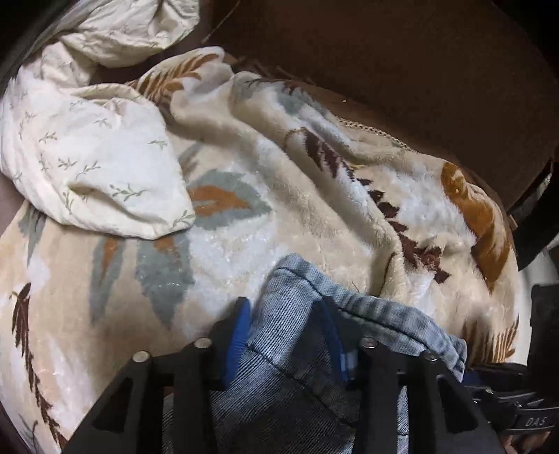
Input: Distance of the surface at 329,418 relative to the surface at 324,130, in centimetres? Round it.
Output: 23 centimetres
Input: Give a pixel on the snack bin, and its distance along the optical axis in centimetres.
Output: not found
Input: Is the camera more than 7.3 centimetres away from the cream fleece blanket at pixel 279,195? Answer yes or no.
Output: yes
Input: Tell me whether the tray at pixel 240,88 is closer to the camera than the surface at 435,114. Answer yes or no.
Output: not in the image
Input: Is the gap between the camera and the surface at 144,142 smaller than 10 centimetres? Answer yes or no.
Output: no
